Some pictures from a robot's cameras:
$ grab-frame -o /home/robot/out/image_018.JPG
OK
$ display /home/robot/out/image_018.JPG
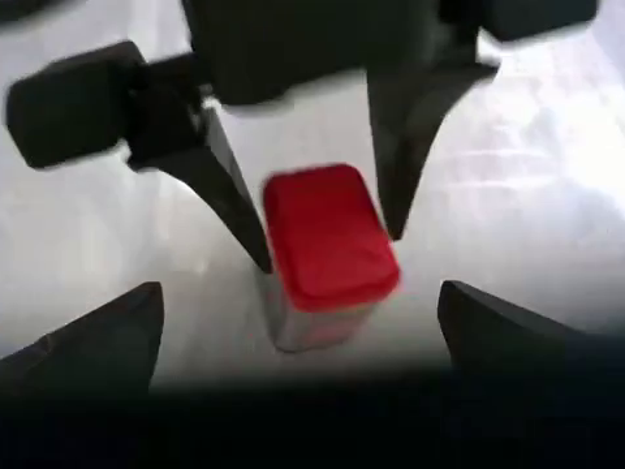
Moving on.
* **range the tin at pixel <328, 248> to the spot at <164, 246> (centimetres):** 12.7
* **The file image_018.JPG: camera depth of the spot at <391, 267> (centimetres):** 16.6
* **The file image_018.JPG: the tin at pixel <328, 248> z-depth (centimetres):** 16.4
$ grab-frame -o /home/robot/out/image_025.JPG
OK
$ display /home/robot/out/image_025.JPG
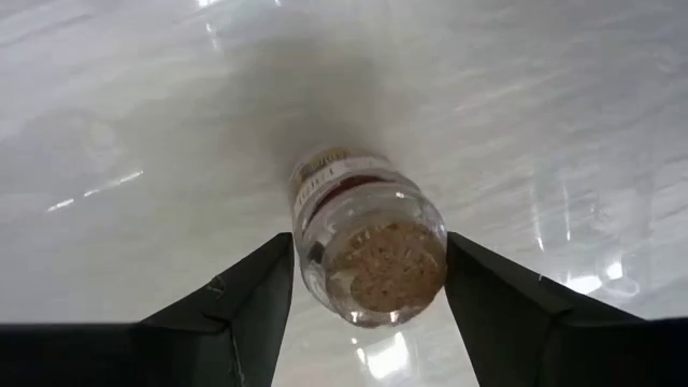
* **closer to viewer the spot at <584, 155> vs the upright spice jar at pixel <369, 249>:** upright spice jar at pixel <369, 249>
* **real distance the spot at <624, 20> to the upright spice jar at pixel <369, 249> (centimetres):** 14.2
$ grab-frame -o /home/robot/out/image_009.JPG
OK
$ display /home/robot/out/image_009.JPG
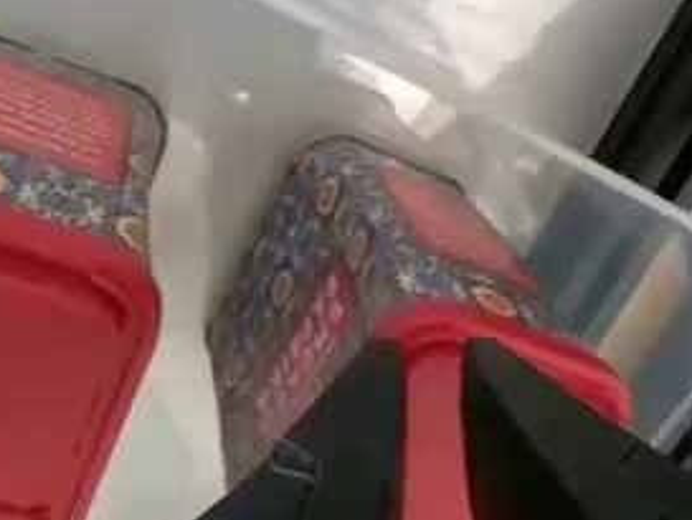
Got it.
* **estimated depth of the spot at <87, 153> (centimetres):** 13.2
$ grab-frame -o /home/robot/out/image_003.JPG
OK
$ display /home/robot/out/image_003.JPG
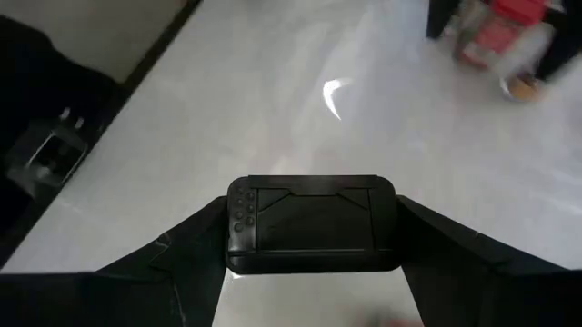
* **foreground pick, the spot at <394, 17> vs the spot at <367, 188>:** spot at <367, 188>
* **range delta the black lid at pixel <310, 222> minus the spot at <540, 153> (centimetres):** -23.2
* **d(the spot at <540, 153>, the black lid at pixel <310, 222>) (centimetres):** 35.7
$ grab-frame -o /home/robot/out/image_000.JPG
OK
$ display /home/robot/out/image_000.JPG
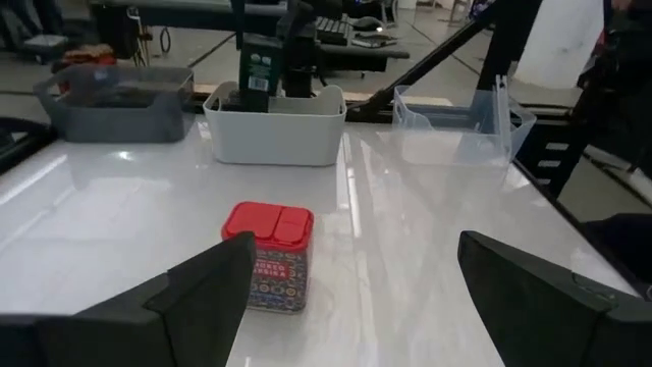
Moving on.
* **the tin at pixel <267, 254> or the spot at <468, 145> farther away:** spot at <468, 145>
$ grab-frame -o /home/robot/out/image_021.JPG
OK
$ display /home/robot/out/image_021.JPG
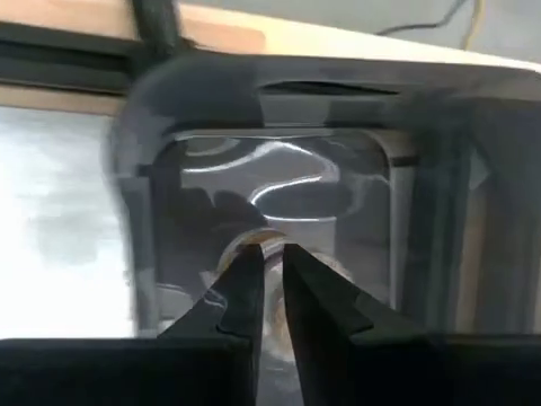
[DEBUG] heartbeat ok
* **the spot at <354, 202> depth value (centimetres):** 19.2
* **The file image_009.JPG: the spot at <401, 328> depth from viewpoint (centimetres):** 11.9
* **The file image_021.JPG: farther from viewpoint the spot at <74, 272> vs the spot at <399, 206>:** spot at <399, 206>
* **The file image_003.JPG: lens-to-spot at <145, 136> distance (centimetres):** 31.7
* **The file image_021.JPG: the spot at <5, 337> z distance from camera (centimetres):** 14.8
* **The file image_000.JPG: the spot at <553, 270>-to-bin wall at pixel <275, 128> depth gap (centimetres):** 35.9
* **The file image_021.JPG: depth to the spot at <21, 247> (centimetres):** 14.6
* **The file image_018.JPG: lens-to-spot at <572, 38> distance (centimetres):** 41.1
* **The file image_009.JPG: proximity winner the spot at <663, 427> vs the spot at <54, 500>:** spot at <54, 500>
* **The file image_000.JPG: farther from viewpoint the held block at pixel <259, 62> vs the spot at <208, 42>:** spot at <208, 42>
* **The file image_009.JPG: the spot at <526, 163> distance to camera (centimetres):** 20.4
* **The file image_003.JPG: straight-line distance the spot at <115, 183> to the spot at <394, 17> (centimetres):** 39.0
